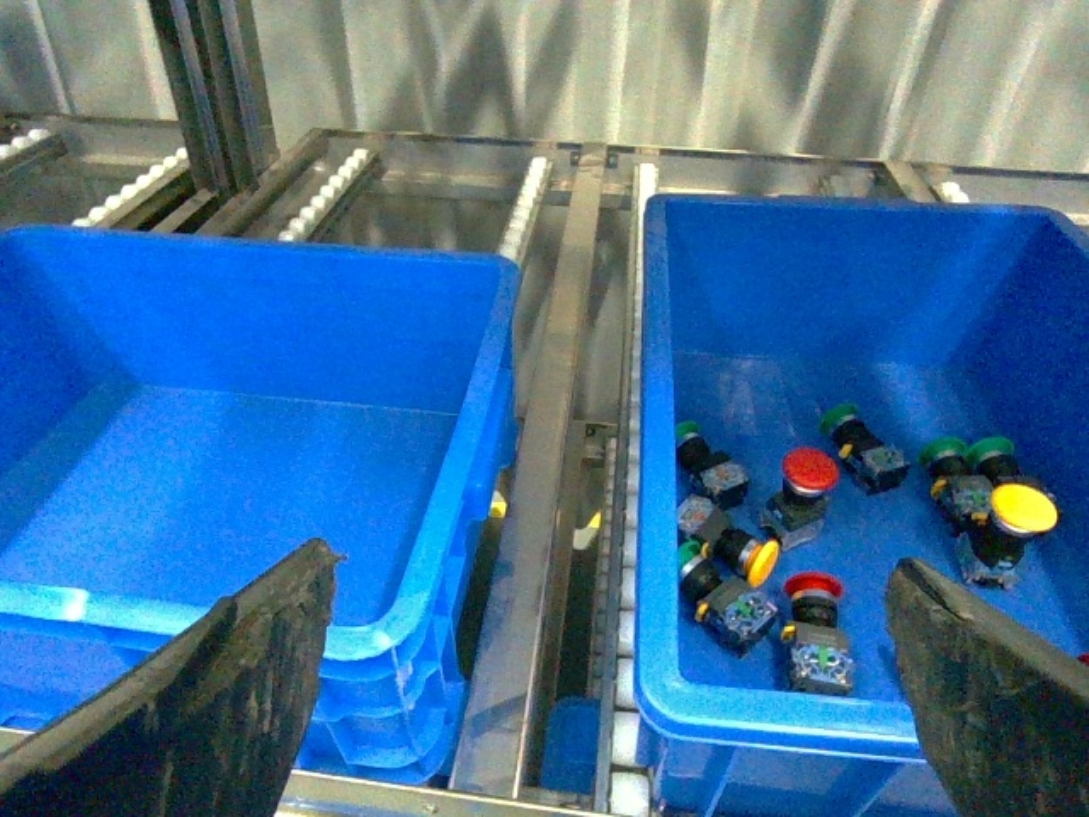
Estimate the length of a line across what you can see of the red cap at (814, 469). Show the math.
Physical size ≈ 3.9 cm
Opposite edges: (783, 469), (836, 469)
Apparent size = 836 - 783 = 53 px
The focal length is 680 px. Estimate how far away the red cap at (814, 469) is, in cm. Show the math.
Distance from the camera = focal length · physical size / apparent size = 680 · 3.9 / 53 = 50.0 cm
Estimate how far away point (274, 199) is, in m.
0.938
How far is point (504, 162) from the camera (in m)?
1.003
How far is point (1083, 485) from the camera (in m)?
0.512
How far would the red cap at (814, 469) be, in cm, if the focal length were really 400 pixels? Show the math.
Distance from the camera = focal length · physical size / apparent size = 400 · 3.9 / 53 = 29.4 cm
